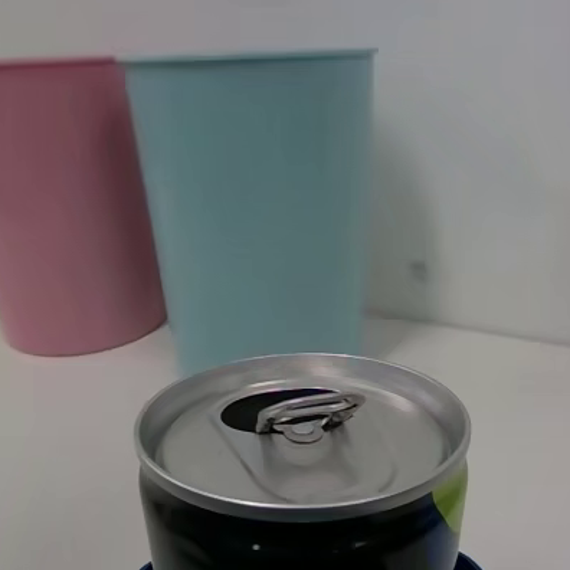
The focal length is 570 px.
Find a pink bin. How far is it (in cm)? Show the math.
Pixel: (58, 193)
Edges: (29, 63), (79, 355)
Apparent size = sqrt((79 - 29)^2 + (355 - 63)^2) = 296 px
True size ≈ 21.7 cm
Depth = focal length * true size / apparent size = 570 * 21.7 / 296 = 41.8 cm
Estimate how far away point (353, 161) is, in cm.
34.8
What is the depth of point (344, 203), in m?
0.355
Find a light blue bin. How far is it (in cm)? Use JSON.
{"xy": [252, 207], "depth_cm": 33.2}
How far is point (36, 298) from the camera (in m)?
0.451
